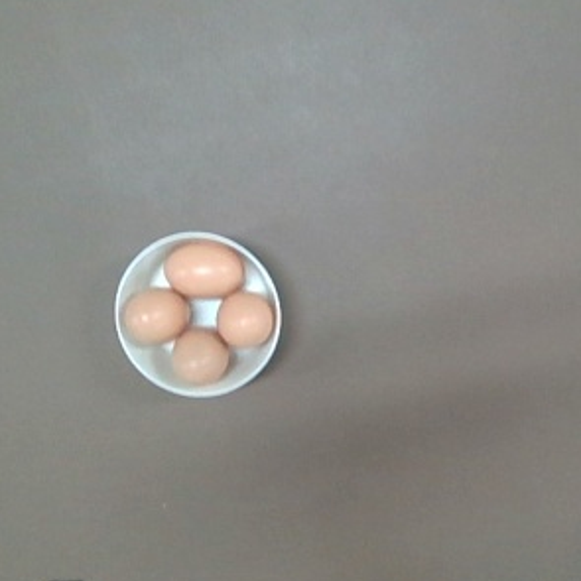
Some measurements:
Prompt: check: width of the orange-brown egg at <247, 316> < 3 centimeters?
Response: No

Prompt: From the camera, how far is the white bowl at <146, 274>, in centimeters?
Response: 57.0 centimeters

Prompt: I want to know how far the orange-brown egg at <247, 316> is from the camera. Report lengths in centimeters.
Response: 54.9 centimeters

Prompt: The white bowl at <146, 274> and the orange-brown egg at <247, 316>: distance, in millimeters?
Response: 87 millimeters

